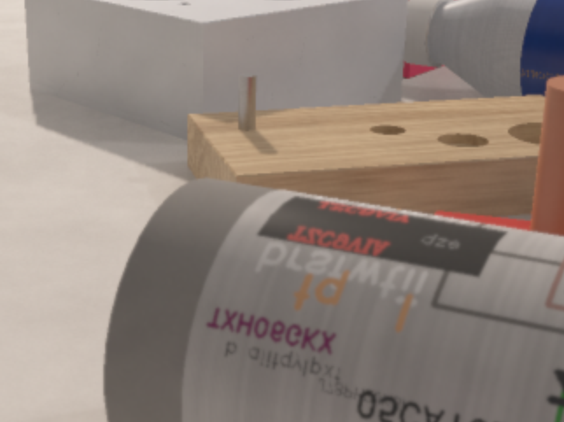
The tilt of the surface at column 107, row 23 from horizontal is 90°.
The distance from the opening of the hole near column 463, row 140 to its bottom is 0.3 centimetres.
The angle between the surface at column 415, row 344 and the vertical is 41°.
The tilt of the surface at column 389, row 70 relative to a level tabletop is 90°.
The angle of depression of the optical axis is 19°.
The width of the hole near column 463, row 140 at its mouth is 1.6 centimetres.
